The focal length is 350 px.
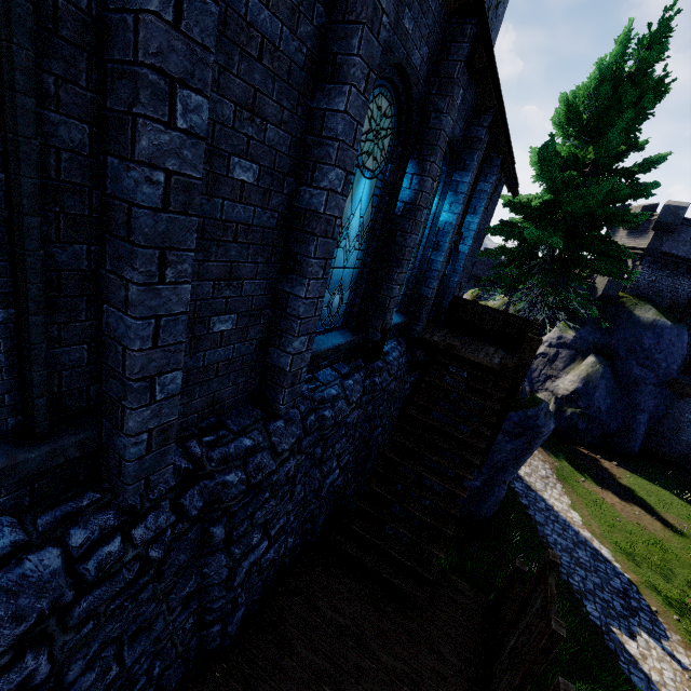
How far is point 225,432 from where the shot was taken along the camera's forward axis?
404 cm

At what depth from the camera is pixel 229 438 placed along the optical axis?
4.06 m

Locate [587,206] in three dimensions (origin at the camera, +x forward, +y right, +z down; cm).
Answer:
(1155, 811, -464)

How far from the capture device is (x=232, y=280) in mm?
3557

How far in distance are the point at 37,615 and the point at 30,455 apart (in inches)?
43.3

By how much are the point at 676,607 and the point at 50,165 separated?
21.7m

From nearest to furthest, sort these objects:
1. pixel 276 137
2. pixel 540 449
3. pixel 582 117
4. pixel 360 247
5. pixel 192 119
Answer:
pixel 192 119, pixel 276 137, pixel 360 247, pixel 582 117, pixel 540 449

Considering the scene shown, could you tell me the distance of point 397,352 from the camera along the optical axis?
8.85 meters

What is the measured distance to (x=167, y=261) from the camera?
2.39 metres

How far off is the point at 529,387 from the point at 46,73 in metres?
31.2

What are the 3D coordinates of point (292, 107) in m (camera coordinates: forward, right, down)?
(3.39, -0.52, -2.34)

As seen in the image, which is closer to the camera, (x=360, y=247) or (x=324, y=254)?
(x=324, y=254)

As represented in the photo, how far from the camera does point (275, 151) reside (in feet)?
11.2

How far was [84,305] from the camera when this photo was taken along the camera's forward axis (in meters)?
2.44

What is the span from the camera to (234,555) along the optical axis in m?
4.25

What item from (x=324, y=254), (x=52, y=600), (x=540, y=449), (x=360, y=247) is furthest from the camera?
(x=540, y=449)

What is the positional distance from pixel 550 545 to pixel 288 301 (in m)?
16.9

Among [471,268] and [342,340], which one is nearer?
[342,340]

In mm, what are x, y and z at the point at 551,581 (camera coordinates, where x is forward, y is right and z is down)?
(4156, 2474, 2838)

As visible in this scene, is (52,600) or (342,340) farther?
(342,340)

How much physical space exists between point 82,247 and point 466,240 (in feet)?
36.6

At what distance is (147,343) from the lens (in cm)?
249

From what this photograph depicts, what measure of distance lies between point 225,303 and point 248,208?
0.98m
